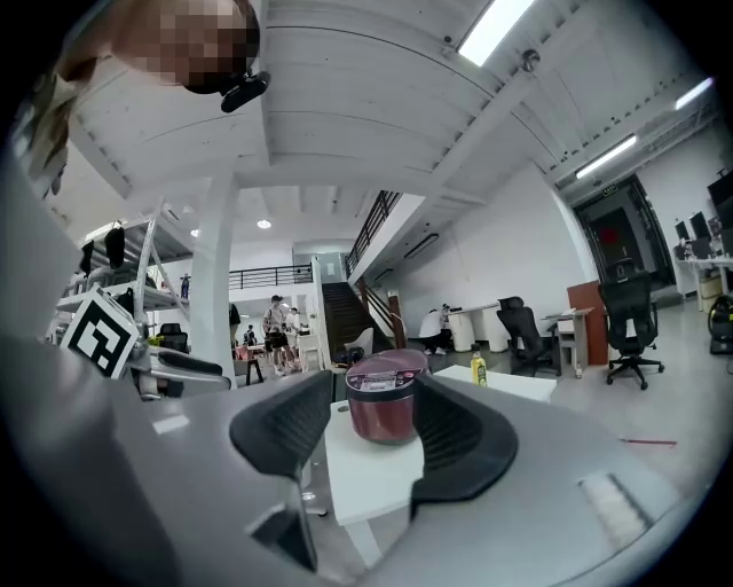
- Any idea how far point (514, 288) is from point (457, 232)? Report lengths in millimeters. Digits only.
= 1548
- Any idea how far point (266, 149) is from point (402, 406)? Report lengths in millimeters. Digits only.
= 1991
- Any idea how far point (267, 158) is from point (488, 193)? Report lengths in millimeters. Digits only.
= 3213
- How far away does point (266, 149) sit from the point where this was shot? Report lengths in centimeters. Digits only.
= 114.8
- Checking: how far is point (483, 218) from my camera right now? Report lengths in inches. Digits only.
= 101.0
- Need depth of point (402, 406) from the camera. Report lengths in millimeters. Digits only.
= 355
